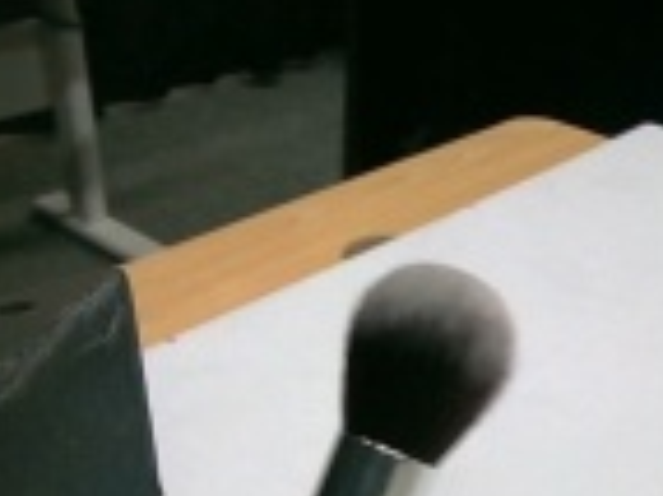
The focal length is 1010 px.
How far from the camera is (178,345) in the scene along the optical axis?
1.396ft

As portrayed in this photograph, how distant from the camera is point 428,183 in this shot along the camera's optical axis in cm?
62.1

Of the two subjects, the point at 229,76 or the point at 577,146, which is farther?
the point at 229,76

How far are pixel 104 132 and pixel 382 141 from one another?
3.157 ft

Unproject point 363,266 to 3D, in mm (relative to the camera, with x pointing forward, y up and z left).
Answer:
(487, -9, -17)

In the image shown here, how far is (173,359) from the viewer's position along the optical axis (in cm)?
41.6

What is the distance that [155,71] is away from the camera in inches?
100.03

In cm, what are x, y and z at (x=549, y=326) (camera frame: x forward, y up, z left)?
(43.8, -3.5, -9.7)

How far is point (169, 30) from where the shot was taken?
99.75 inches

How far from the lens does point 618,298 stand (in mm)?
462

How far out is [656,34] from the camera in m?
1.09

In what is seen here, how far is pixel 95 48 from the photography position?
2416 mm

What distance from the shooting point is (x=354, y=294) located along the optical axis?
463mm

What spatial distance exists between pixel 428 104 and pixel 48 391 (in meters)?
1.52

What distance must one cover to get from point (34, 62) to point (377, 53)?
0.59 metres

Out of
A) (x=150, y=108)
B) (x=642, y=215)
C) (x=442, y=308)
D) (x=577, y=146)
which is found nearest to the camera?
(x=442, y=308)

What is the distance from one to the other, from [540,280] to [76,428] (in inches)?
16.14

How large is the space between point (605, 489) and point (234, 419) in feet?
0.45

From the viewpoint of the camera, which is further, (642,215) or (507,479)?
(642,215)

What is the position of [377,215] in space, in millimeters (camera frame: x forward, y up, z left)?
(578, 18, -28)

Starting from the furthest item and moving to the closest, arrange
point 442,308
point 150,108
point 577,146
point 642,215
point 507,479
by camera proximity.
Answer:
point 150,108
point 577,146
point 642,215
point 507,479
point 442,308

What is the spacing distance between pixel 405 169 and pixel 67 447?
22.28 inches
